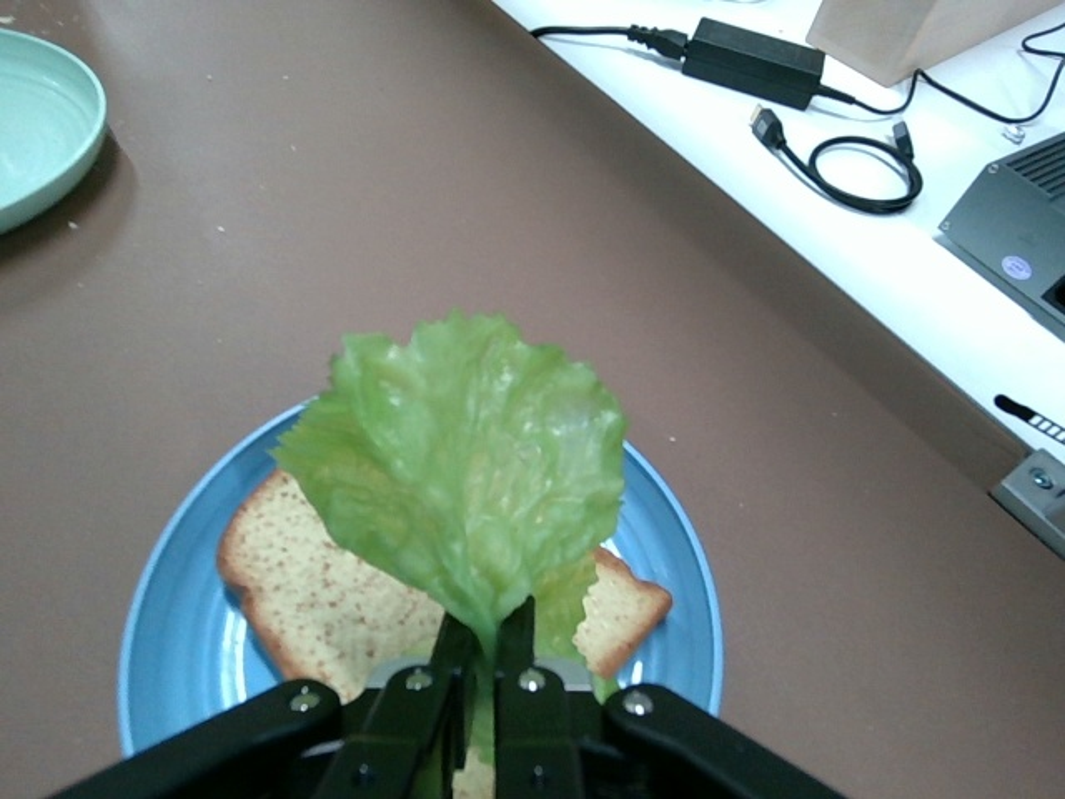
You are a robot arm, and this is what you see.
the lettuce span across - 2.9 in.
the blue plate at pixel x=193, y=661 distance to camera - 8.1 in.
